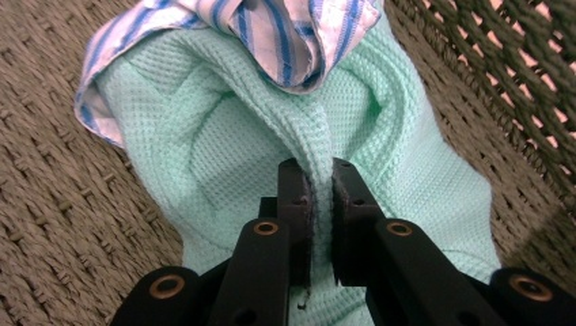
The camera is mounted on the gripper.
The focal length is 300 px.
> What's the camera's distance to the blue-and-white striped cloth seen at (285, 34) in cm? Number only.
8.8
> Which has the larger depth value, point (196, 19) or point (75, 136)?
point (75, 136)
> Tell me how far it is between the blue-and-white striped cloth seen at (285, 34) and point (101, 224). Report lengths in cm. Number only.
11.1
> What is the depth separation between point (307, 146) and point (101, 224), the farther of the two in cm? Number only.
3.6
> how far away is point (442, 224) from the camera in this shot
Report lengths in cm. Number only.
11.4
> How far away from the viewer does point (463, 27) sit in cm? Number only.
13.6
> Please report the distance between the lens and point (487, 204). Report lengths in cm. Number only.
12.7
